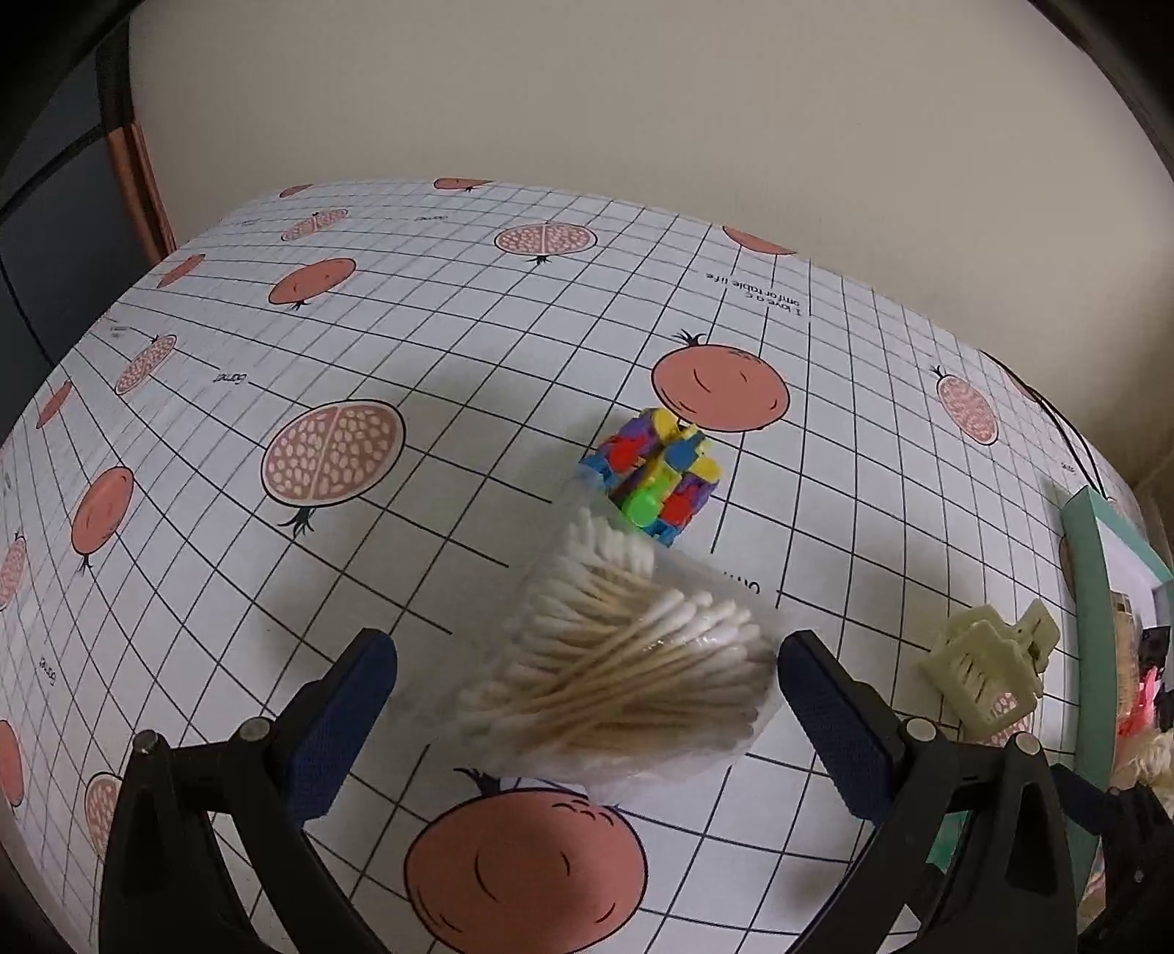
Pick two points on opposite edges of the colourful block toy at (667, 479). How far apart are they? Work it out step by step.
Physical size ≈ 3.7 cm
Endpoints: (621, 428), (697, 513)
Size in pixels = √((697 - 621)² + (513 - 428)²) = 114 px
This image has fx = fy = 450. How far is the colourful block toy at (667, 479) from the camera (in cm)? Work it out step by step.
Depth = focal length · physical size / size in pixels = 450 · 3.7 / 114 = 14.6 cm
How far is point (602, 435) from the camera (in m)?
0.184
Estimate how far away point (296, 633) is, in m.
0.130
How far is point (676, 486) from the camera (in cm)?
13.8
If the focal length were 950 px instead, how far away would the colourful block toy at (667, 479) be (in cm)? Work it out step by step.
Depth = focal length · physical size / size in pixels = 950 · 3.7 / 114 = 30.8 cm
